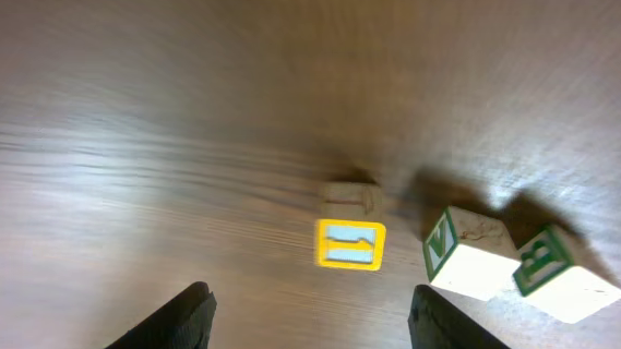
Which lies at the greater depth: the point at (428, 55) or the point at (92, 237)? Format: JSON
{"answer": "point at (92, 237)"}
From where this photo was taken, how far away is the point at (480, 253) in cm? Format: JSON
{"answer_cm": 15.4}
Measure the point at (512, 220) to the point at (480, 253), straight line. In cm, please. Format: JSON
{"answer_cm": 4.1}
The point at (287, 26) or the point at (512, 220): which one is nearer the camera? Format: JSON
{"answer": "point at (287, 26)"}
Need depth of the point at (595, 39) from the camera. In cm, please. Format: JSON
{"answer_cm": 13.3}
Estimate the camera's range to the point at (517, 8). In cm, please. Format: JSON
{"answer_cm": 13.1}
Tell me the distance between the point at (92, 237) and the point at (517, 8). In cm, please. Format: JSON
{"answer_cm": 26.0}
